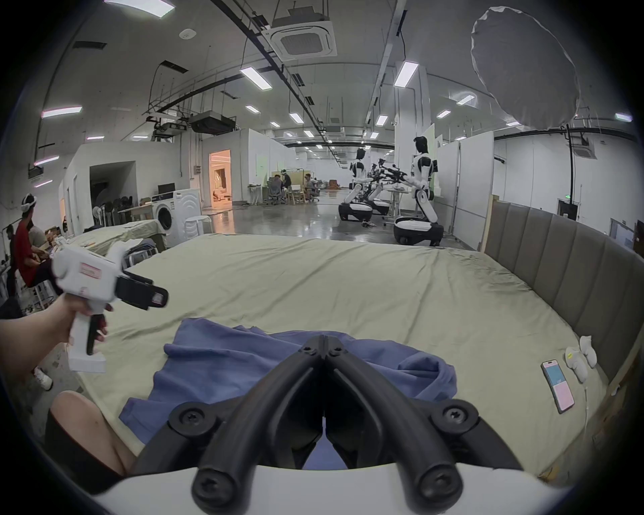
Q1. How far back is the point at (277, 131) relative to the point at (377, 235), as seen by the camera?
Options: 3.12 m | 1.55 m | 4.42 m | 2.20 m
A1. 4.42 m

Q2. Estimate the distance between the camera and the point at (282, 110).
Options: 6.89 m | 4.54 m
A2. 6.89 m

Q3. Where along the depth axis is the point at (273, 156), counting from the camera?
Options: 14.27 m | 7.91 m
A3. 7.91 m

